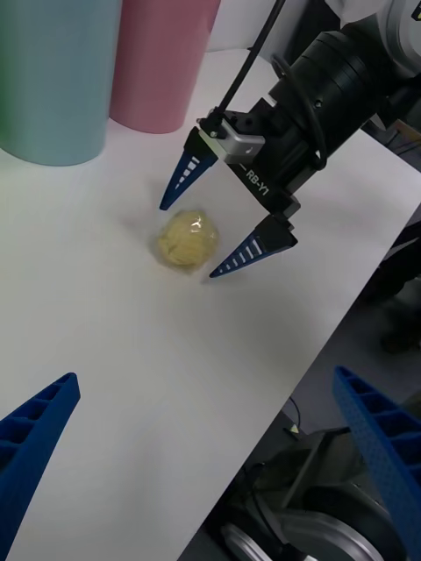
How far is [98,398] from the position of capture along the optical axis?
0.30m

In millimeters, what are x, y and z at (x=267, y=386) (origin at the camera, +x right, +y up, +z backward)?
(62, -109, -363)

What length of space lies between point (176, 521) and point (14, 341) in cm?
20.6

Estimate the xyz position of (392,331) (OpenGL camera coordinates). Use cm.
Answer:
(91.8, -24.8, -171.8)

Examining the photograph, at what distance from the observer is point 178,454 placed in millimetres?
297

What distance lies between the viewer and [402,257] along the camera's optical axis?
1.66 metres

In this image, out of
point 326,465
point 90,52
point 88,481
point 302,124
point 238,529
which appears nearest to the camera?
point 88,481

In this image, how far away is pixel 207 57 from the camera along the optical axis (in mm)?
830

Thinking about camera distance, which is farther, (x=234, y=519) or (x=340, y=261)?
(x=234, y=519)

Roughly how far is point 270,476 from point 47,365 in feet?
1.88

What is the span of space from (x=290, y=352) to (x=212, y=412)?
122 millimetres

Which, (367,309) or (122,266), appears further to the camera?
(367,309)

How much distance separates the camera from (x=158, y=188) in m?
0.49

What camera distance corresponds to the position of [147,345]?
1.144 ft

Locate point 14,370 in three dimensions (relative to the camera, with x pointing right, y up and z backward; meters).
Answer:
(-0.169, -0.076, -0.296)

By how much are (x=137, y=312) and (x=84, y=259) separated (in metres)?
0.09

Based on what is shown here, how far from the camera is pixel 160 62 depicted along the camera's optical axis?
1.534ft

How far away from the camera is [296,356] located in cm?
39.7

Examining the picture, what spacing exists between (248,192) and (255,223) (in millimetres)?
69

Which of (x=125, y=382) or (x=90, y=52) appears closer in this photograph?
(x=125, y=382)

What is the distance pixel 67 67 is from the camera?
35.0 centimetres

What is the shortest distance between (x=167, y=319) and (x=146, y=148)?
302 mm

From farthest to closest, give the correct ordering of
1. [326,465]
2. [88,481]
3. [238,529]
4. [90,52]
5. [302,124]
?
[238,529], [326,465], [90,52], [302,124], [88,481]
